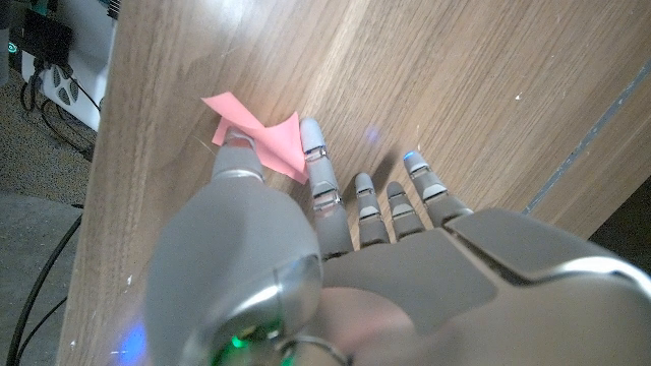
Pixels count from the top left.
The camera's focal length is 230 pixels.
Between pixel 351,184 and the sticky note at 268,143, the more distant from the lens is pixel 351,184.
